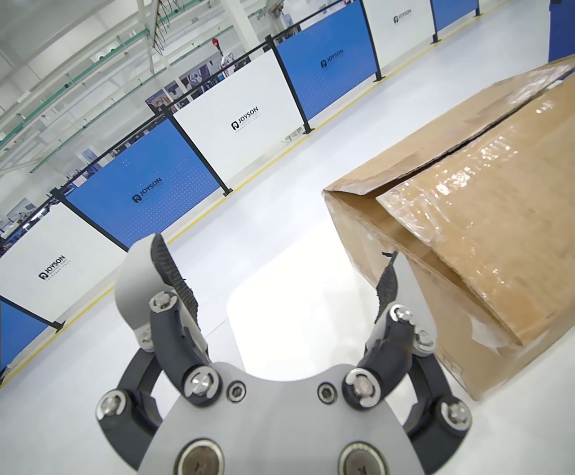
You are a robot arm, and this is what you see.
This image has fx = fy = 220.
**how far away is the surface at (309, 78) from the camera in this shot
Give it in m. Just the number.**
2.67

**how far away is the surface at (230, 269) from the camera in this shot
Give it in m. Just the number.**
1.69

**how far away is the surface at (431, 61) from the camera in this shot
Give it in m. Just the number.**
2.69

